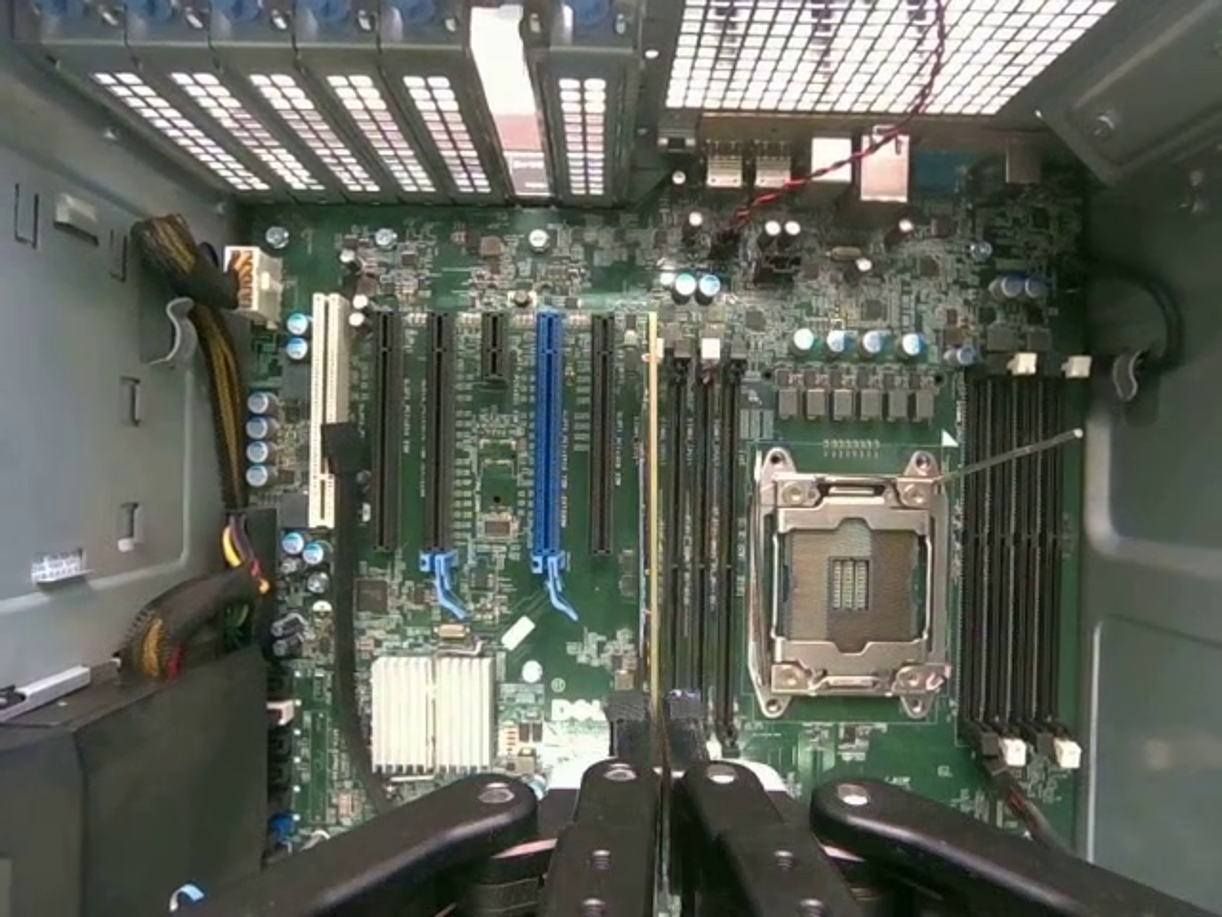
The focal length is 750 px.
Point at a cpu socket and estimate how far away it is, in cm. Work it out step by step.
Location: (850, 549)
Endpoints: (849, 476), (849, 694)
Size in pixels = 694 - 476 = 218 px
Physical size: about 8.3 cm
Depth = focal length * physical size / size in pixels = 750 * 8.3 / 218 = 28.6 cm
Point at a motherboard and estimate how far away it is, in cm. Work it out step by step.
Location: (673, 430)
Endpoints: (280, 510), (1080, 496)
Size in pixels = sqrt((1080 - 280)^2 + (510 - 496)^2) = 800 px
Physical size: about 30.8 cm
Depth = focal length * physical size / size in pixels = 750 * 30.8 / 800 = 28.9 cm
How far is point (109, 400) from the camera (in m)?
0.219
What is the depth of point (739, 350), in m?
0.268
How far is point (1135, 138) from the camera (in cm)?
22.0
